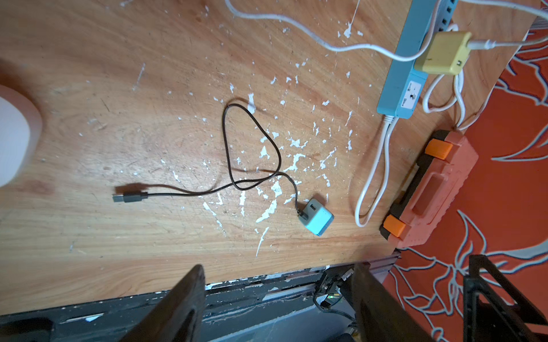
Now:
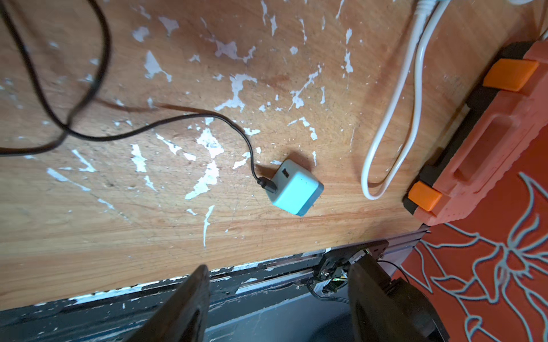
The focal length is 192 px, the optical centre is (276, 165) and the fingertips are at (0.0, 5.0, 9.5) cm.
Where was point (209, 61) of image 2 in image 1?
[286, 149]
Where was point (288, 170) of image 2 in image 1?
[314, 205]
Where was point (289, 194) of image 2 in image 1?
[315, 220]
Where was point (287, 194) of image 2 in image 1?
[314, 220]
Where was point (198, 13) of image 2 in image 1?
[287, 129]
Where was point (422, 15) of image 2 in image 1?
[387, 123]
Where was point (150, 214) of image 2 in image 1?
[236, 231]
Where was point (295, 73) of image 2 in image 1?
[323, 152]
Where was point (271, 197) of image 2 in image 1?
[304, 222]
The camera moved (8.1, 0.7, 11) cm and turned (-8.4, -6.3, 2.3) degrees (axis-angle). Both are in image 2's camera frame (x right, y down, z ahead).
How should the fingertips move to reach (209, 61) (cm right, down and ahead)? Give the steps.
In image 1: (286, 149)
Lens distortion: small
With the camera's turn undone = (286, 149) rotated by (8.4, 6.3, -2.3) degrees = (307, 119)
Disparity in x = 307 − 209 = 98 px
Pixels from centre = 307 − 276 = 31 px
Depth = (focal length × move right − pixels from centre × move ahead) ÷ disparity = (192 × 8.1 − 31 × 11) ÷ 98 = (1555.2 − 341) ÷ 98 = 1214.2 ÷ 98 = 12.4 cm
Right of the camera ≈ -4.4 cm
Down from the camera ≈ -6.3 cm
Offset = (right, down, depth) − fingertips = (-4.4, -6.3, 12.4) − (0.0, 5.0, 9.5) = (-4.4, -11.3, 2.9) cm
Between the fingers? no
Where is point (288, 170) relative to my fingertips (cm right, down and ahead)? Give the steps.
In image 1: (314, 205)
Lens distortion: small
With the camera's turn undone = (314, 205) rotated by (8.4, 6.3, -2.3) degrees = (337, 175)
Disparity in x = 337 − 288 = 49 px
Pixels from centre = 337 − 276 = 61 px
Depth = (focal length × move right − pixels from centre × move ahead) ÷ disparity = (192 × 8.1 − 61 × 11) ÷ 49 = (1555.2 − 671) ÷ 49 = 884.2 ÷ 49 = 18.0 cm
Right of the camera = (x − centre x) × depth ÷ focal length = (288 − 276) × 18.0 ÷ 192 = 1.1 cm
Down from the camera = (y − centre y) × depth ÷ focal length = (170 − 165) × 18.0 ÷ 192 = 0.5 cm
Offset = (right, down, depth) − fingertips = (1.1, 0.5, 18.0) − (0.0, 5.0, 9.5) = (1.1, -4.5, 8.5) cm
Between the fingers? no
